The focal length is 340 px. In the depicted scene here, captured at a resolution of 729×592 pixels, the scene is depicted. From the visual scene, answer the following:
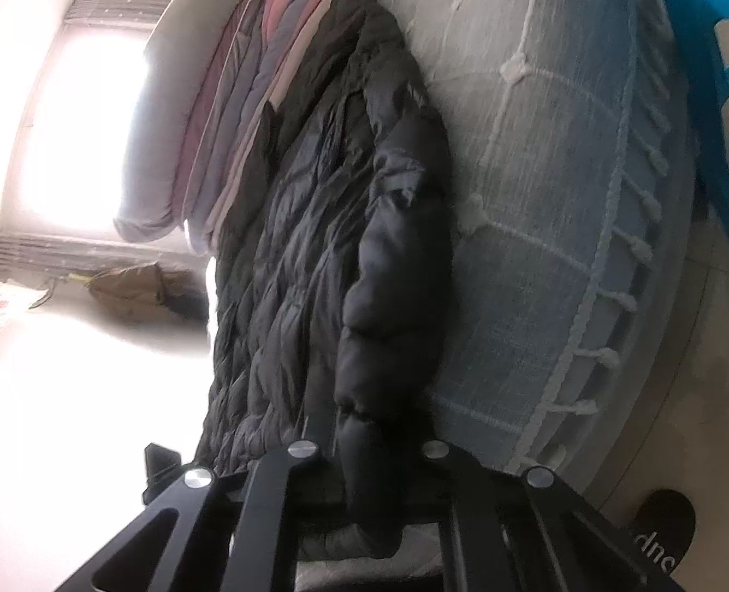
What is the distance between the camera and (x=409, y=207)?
0.112m

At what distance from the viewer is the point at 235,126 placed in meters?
0.711

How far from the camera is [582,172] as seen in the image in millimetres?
102

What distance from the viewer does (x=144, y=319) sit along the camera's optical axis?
2210mm

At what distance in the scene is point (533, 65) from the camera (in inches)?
4.11

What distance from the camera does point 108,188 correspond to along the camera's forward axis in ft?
2.291

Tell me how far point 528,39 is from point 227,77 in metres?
0.741

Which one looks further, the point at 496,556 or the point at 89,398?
the point at 89,398

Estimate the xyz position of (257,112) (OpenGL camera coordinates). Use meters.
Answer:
(-0.251, 0.429, -0.677)

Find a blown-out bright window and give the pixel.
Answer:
(78,123)

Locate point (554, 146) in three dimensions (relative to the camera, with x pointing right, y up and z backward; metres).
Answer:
(0.074, 0.059, -0.107)

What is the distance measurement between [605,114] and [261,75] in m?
0.754

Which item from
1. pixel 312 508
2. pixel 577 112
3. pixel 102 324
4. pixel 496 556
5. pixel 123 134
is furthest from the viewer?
pixel 102 324

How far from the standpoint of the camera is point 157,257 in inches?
87.32

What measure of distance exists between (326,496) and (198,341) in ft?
8.922

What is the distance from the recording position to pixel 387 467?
0.078 m

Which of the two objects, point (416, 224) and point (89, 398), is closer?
point (416, 224)

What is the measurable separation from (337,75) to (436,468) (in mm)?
319
